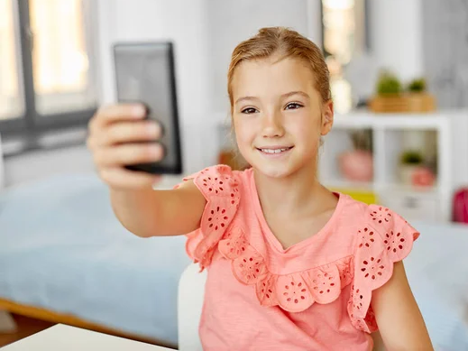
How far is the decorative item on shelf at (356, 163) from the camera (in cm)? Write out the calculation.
Edges: (339, 165), (373, 165)
Physical size ≈ 16.5 cm
Size in the image = 373 − 339 = 34 px
Focal length ≈ 770 px
Distance from the camera = focal length × physical size / size in the image = 770 × 16.5 / 34 = 373.7 cm
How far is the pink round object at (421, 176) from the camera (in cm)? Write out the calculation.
Edges: (411, 176), (435, 176)
Physical size ≈ 10.8 cm
Size in the image = 435 − 411 = 24 px
Distance from the camera = focal length × physical size / size in the image = 770 × 10.8 / 24 = 346.5 cm
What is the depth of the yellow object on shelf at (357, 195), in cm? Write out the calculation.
Edges: (331, 189), (374, 193)
Physical size ≈ 19.7 cm
Size in the image = √((374 − 331)² + (193 − 189)²) = 43 px
Distance from the camera = focal length × physical size / size in the image = 770 × 19.7 / 43 = 352.8 cm
